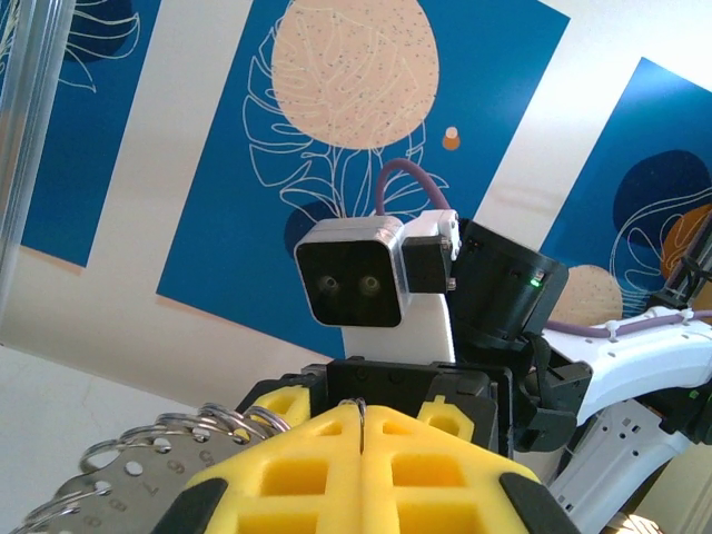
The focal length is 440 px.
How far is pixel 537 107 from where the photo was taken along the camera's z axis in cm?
64.9

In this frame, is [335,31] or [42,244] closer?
[335,31]

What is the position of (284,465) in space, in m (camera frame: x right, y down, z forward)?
(-0.012, 0.033, 0.072)

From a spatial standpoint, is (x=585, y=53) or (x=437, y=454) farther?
(x=585, y=53)

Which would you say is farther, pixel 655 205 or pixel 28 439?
pixel 655 205

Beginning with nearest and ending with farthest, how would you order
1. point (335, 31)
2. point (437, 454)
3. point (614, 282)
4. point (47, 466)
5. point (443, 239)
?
point (437, 454), point (443, 239), point (47, 466), point (335, 31), point (614, 282)

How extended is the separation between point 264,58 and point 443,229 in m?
0.542

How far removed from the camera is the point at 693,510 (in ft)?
4.390

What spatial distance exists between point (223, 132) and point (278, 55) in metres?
0.135

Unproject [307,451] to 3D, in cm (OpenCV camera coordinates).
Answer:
(-0.8, 3.1, 7.2)

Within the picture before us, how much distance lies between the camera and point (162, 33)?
59.3 cm

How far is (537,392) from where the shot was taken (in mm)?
271

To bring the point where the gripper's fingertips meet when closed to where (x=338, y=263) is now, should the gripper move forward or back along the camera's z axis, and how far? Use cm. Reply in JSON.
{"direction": "forward", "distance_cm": 8.3}

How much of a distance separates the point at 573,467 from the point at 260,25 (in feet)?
2.184

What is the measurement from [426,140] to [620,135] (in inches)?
11.87

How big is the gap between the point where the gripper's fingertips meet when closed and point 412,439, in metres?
0.021

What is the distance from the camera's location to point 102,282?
682 millimetres

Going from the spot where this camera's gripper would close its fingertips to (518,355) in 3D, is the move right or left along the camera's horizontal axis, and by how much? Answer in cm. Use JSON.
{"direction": "right", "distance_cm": 9.7}

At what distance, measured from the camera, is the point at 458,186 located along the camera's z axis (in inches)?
26.52

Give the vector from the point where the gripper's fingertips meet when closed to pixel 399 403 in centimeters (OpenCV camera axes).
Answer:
(1.6, 2.2, 8.7)

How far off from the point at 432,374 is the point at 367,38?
0.566 metres

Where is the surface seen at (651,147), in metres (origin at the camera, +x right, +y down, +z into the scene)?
(0.459, -0.185, 0.674)

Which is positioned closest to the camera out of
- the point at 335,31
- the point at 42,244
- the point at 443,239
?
the point at 443,239

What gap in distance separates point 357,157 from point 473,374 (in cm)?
52.7

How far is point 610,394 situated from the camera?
1.068ft

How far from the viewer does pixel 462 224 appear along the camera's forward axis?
0.258 meters

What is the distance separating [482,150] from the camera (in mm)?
661
